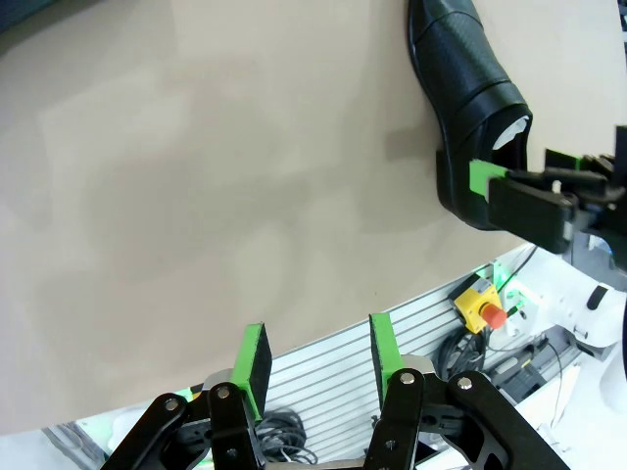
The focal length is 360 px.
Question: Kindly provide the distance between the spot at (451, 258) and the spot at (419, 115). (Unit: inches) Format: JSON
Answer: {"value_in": 7.1}

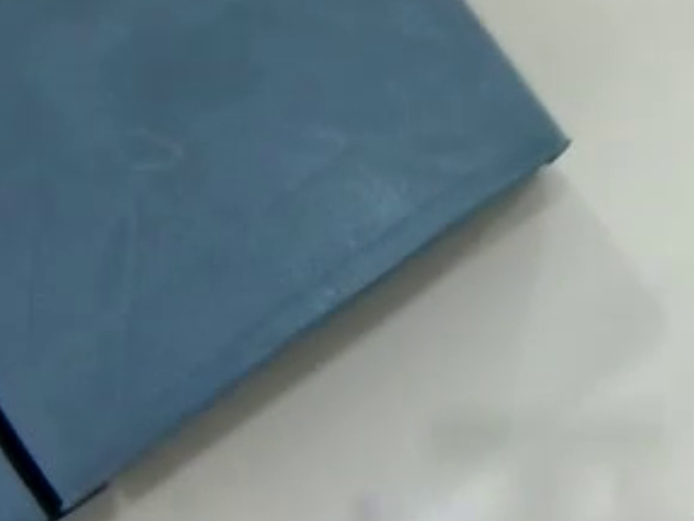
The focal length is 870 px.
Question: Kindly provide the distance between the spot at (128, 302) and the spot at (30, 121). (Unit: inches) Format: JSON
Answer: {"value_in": 3.0}

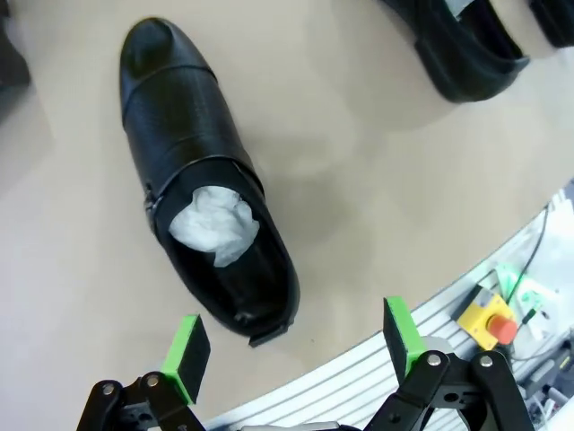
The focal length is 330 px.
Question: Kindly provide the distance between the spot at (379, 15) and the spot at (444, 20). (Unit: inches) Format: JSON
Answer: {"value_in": 3.4}

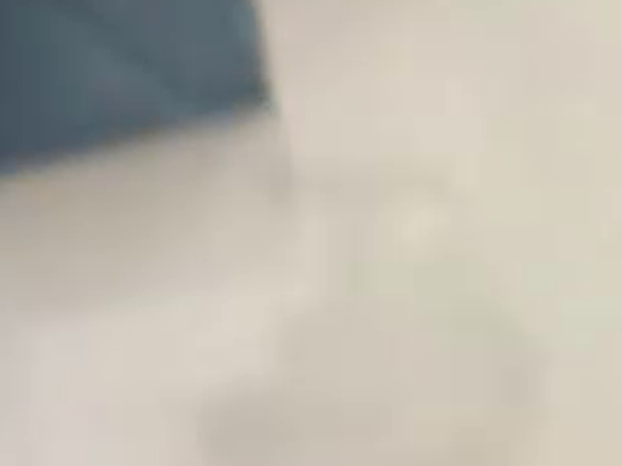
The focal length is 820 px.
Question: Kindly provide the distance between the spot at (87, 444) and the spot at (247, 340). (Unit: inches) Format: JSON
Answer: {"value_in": 3.6}

